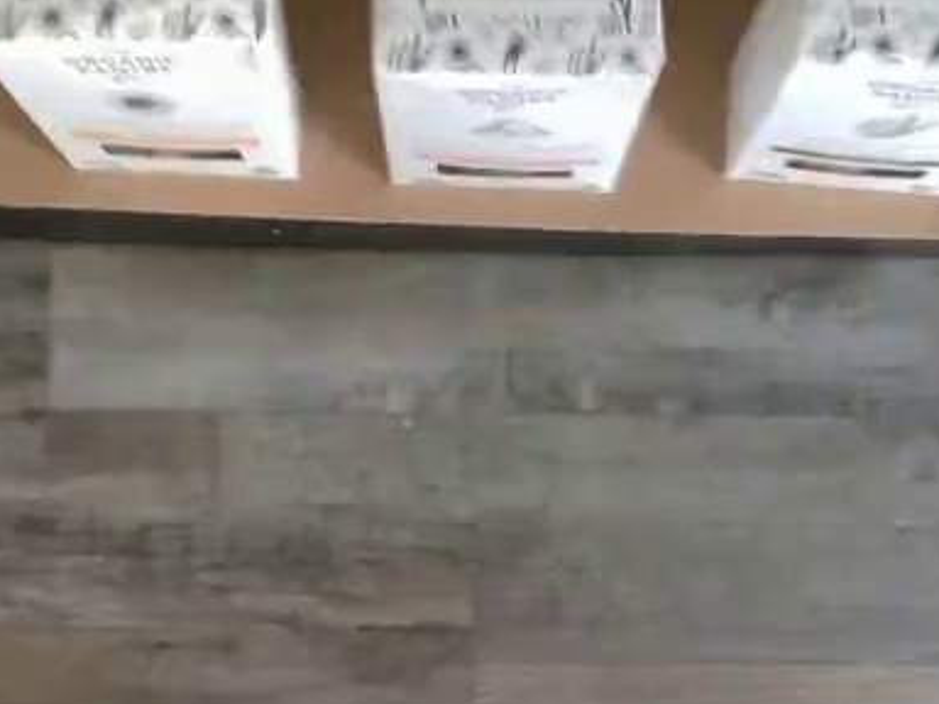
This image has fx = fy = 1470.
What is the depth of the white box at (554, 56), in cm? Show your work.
Physical size ~ 12.0 cm
Edge pixels: (375, 53), (663, 59)
Apparent size = sqrt((663 - 375)**2 + (59 - 53)**2) = 288 px
Distance from the camera = focal length * physical size / apparent size = 1470 * 12.0 / 288 = 61.2 cm
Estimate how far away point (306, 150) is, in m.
0.795
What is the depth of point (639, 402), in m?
0.858
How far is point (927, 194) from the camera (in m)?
0.795
